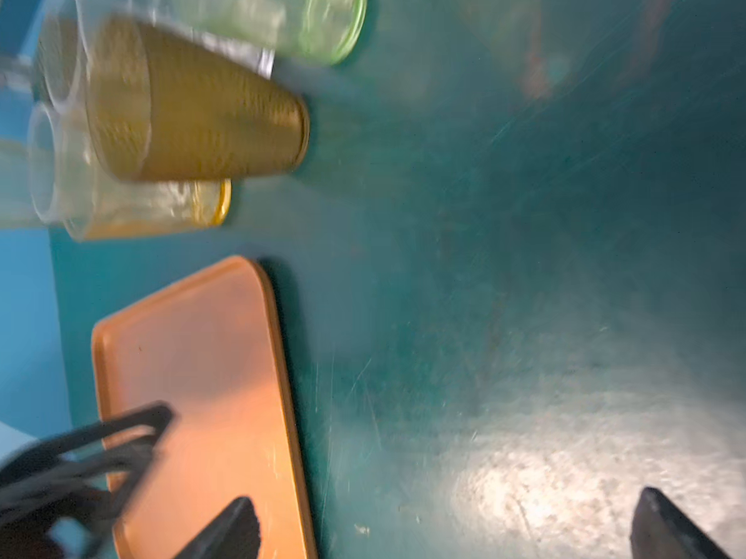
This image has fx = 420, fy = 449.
Would a ruler show the tall amber tumbler at (187, 117) as wider than 20 cm? (Y/N)
=> N
Which of the orange tray at (187, 349) and the tall amber tumbler at (187, 117) is at the front, depth-wise? Use a full sentence.
=> Out of the orange tray at (187, 349) and the tall amber tumbler at (187, 117), closest to the camera is the tall amber tumbler.
